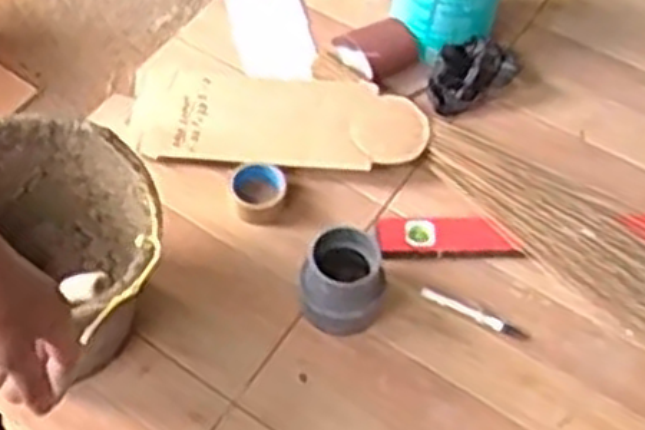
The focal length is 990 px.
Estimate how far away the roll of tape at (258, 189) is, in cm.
151.5
